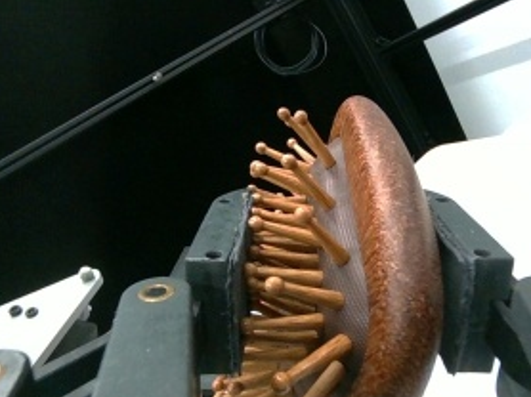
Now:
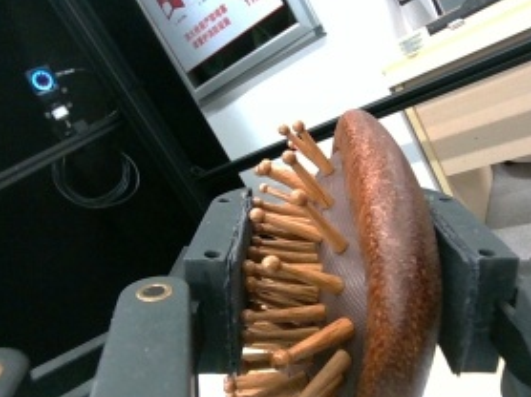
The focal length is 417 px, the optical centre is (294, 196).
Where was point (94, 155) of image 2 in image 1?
[288, 25]
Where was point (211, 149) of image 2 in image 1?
[398, 15]
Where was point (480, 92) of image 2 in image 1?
out of view
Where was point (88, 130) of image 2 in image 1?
[285, 0]
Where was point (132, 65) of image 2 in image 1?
out of view
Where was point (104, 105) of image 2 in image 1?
out of view
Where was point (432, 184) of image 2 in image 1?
out of view
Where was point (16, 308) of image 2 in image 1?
[229, 153]
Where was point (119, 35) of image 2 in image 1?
out of view
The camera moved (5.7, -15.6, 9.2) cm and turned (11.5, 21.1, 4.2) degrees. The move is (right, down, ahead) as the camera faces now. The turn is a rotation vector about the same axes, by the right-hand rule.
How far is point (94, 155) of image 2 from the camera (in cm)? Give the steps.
Match in image 1: (288, 25)
Lens distortion: small
Corrected for the turn = (288, 25) rotated by (-11.5, -21.1, -4.2) degrees = (121, 114)
Shift in y = 114 − 155 = -41 px
Pixels from centre = 114 − 196 = -82 px
Depth = (focal length × move down − pixels from centre × move ahead) ÷ shift = (417 × (-15.6) − (-82) × 9.2) ÷ (-41) = (-6505.2 − (-754.4)) ÷ (-41) = -5750.8 ÷ (-41) = 140.3 cm
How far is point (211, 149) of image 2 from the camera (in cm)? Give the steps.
Match in image 1: (398, 15)
Lens distortion: small
Corrected for the turn = (398, 15) rotated by (-11.5, -21.1, -4.2) degrees = (231, 109)
Shift in y = 109 − 149 = -40 px
Pixels from centre = 109 − 196 = -87 px
Depth = (focal length × move down − pixels from centre × move ahead) ÷ shift = (417 × (-15.6) − (-87) × 9.2) ÷ (-40) = (-6505.2 − (-800.4)) ÷ (-40) = -5704.8 ÷ (-40) = 142.6 cm
